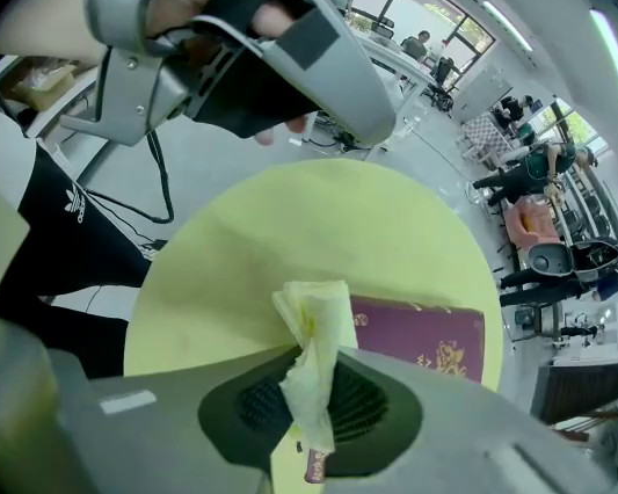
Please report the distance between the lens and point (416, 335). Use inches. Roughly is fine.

5 inches

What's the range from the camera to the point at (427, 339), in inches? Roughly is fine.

5 inches

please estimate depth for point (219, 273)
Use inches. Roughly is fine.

6 inches

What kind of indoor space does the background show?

A workshop or lab-like office

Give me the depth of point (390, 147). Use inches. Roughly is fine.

61 inches

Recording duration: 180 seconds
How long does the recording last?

The recording lasts 180 seconds.

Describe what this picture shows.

A gripper holds a crumpled pale cloth or tissue above a round yellow-green surface with a purple-red box-like item on it, while people work in the room behind.

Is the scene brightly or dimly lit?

The scene is brightly lit.

